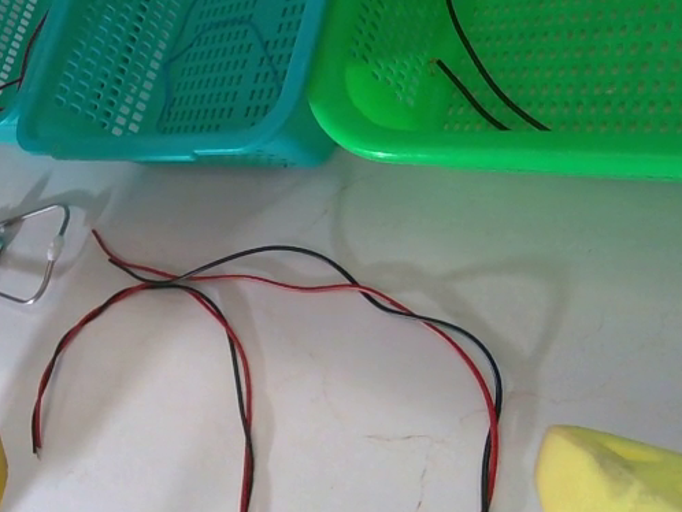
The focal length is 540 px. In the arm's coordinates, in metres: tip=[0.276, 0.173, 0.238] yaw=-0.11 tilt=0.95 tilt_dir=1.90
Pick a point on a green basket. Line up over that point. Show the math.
Green basket: at (599, 58)
Where the gripper would land: (491, 459)
Offset right in the picture ≈ 0.086 m
Offset up in the picture ≈ 0.212 m
Picture right, in the arm's axes = (cos(yaw), sin(yaw)) = (cos(-0.11), sin(-0.11)) = (0.994, -0.110)
Picture up, in the arm's axes = (-sin(yaw), cos(yaw)) = (0.110, 0.994)
Move = offset right × picture right + offset up × picture up = 0.086 × (0.994, -0.110) + 0.212 × (0.110, 0.994) = (0.109, 0.201) m
New position = tip + move = (0.276, 0.173) + (0.109, 0.201) = (0.385, 0.374) m
Length of the move = √(0.109² + 0.201²) = 0.229 m
Lined up already (within 0.02 m)? 0.229 ≥ 0.02, so no
